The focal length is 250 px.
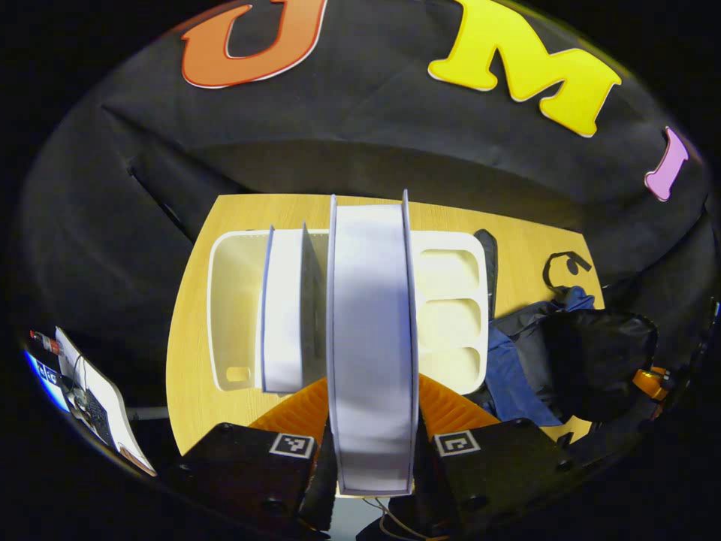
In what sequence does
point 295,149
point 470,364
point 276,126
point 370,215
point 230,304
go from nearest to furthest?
point 370,215 < point 470,364 < point 230,304 < point 276,126 < point 295,149

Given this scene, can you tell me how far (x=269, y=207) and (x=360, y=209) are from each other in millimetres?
471

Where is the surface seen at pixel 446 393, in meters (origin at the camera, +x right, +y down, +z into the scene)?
(0.044, 0.074, 0.106)

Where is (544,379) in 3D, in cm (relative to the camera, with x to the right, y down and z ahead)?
(38.1, 26.0, 34.3)

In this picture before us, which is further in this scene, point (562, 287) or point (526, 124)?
point (562, 287)

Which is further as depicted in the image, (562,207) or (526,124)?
(562,207)

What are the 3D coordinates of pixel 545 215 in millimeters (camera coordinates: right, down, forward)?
(501, -176, 500)

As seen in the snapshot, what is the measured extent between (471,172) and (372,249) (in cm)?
42.8

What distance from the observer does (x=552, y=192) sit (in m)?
0.408

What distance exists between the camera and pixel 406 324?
0.106 metres

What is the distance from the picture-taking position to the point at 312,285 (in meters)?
0.251

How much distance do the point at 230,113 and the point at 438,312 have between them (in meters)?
0.519

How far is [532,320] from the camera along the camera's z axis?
15.03 inches

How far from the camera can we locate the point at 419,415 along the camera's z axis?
0.295 ft

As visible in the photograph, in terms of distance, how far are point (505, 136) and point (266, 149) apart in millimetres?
463

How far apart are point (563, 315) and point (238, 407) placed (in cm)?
65.5

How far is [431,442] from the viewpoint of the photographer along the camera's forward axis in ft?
0.207

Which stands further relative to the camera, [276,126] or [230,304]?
[276,126]

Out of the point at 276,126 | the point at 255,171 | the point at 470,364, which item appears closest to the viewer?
the point at 470,364

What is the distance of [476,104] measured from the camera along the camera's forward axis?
269 millimetres

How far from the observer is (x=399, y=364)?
0.323 ft

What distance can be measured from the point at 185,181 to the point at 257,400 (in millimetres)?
617

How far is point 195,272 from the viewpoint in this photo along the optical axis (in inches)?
17.15
